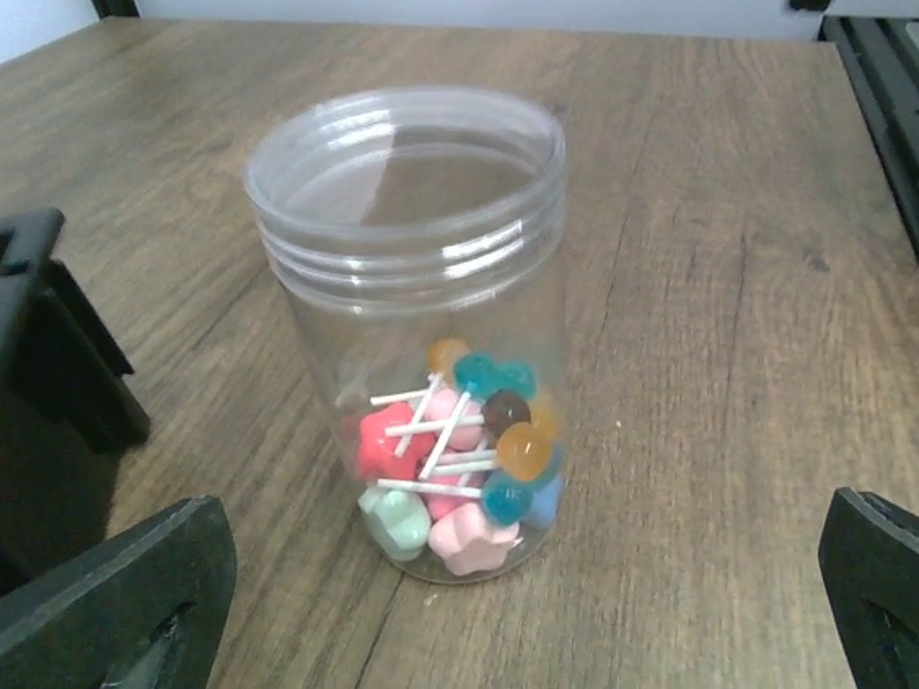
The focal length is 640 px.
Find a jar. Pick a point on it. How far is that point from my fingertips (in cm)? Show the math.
Where the fingertips would meet: at (527, 536), depth ~ 9.5 cm
Jar: at (468, 404), depth ~ 14.0 cm
Ahead = object depth - fingertip depth = 14.0 - 9.5 = 4.5 cm
Right of the fingertips ~ -1.3 cm
Down from the fingertips ~ -1.3 cm
Straight-line distance = sqrt(ahead**2 + right**2 + down**2) = sqrt(4.5**2 + (-1.3)**2 + (-1.3)**2) = 4.9 cm
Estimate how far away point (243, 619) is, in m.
0.18
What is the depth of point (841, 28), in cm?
53.3
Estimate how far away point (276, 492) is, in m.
0.21
